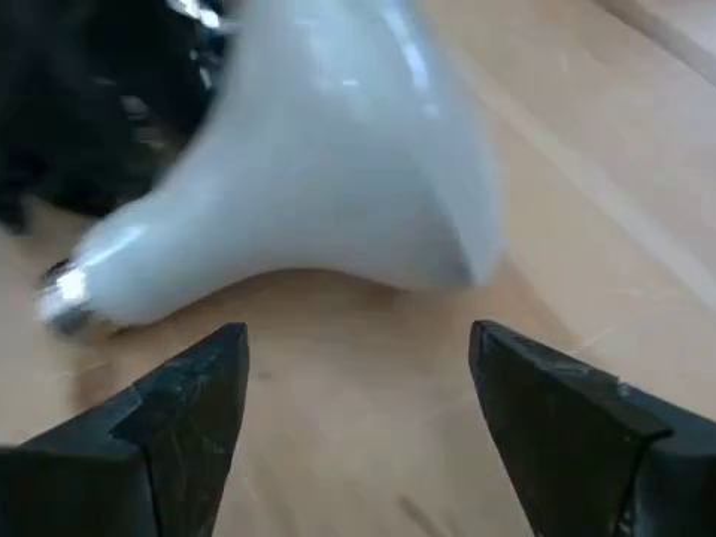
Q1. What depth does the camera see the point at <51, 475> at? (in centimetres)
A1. 3.9

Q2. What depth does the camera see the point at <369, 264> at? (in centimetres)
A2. 12.2

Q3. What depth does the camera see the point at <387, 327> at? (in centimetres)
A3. 14.7

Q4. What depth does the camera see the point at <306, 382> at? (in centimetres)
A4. 13.9

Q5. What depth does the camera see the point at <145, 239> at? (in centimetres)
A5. 11.8

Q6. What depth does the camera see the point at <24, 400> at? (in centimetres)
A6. 13.6

